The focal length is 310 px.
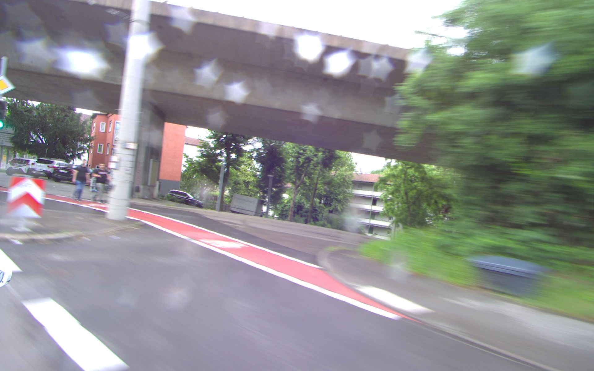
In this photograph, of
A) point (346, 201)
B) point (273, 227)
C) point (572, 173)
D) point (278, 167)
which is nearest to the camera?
point (572, 173)

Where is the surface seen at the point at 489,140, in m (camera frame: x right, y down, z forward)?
(4.77, -1.29, 7.61)

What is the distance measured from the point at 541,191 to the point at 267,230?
11.1 m

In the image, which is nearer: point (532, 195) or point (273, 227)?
point (532, 195)

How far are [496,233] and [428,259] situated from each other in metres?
2.64

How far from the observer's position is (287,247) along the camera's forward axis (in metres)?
11.0

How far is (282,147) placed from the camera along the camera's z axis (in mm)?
34829

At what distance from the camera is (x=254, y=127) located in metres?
25.3

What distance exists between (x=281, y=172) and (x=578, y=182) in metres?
30.3

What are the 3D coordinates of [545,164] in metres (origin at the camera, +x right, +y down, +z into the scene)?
(5.50, -0.64, 6.80)

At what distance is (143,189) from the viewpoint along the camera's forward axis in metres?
21.8

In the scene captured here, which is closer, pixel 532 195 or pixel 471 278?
pixel 471 278

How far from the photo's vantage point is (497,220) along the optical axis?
8986 millimetres

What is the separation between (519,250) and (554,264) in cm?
92

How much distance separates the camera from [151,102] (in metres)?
21.6

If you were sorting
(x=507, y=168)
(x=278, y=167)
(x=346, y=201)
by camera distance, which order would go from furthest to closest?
(x=346, y=201), (x=278, y=167), (x=507, y=168)

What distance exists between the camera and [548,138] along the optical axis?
7.11 metres

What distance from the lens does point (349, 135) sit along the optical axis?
79.8 ft

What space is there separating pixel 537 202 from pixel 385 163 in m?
33.6

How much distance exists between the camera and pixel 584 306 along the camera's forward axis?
533 cm

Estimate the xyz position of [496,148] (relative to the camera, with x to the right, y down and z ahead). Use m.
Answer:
(5.03, -1.11, 7.75)

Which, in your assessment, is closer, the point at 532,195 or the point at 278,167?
the point at 532,195

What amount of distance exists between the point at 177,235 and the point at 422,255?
22.7 feet
